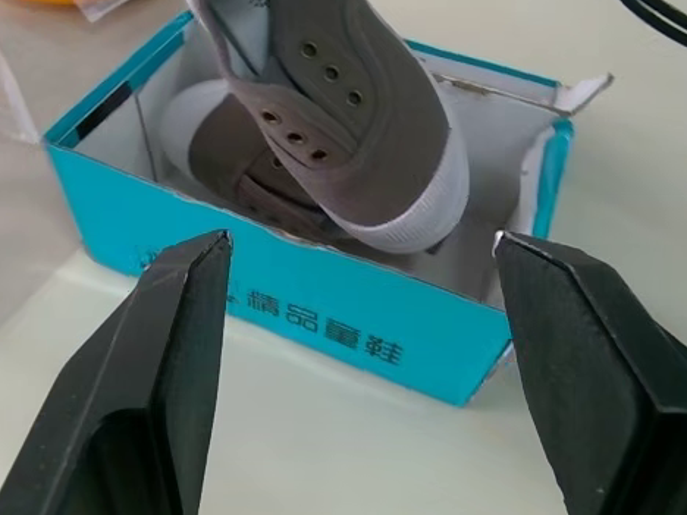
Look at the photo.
(1) Any idea how far point (452, 188) is from the shoe @ (332, 90)?
Solution: 6.3 centimeters.
(2) how far apart point (220, 214) and point (427, 354)
Solution: 9.8 centimeters.
(3) Measure how much further back point (568, 123) is relative to point (220, 214).
Solution: 5.0 centimeters.
(4) Measure the straight-line distance from point (254, 333) to point (568, 123).
Solution: 17.3 centimeters.
(5) Tell me the distance from the camera to the shoe @ (332, 90).
Solution: 19.5 centimeters.
(6) Depth-wise, point (254, 333) or point (204, 8): which comes first?
Solution: Point (204, 8).
